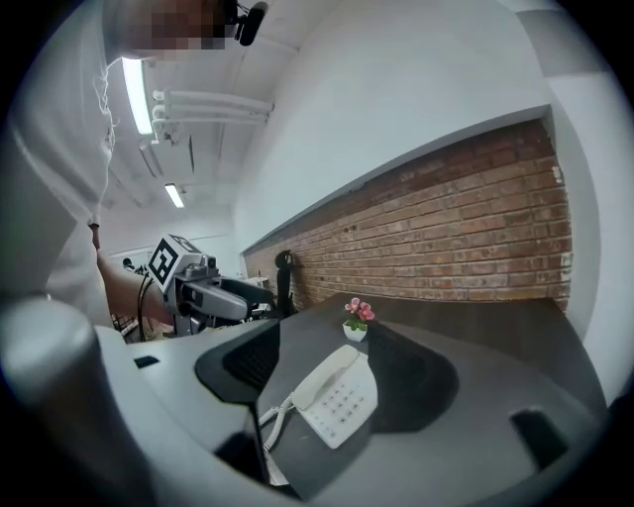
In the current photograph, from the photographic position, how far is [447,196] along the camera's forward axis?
506mm

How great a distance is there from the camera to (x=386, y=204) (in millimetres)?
740

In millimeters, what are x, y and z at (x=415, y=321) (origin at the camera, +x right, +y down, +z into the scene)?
(372, 289, 499)

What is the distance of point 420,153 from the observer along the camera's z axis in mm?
494

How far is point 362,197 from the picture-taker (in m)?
0.852

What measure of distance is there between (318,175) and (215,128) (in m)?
2.151

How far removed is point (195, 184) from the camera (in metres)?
2.696

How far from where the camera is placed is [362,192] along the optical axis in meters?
0.846

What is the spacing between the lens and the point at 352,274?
3.326ft

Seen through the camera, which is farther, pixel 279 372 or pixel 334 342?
pixel 334 342

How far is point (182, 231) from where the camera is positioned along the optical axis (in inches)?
135.71

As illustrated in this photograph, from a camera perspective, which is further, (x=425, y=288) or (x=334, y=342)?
(x=425, y=288)

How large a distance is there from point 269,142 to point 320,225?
3.895 ft

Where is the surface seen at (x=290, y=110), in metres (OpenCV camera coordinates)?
(-0.274, -1.233, 1.036)

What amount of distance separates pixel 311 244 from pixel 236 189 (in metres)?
3.146

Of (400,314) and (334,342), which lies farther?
(400,314)

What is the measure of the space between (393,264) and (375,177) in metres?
0.491
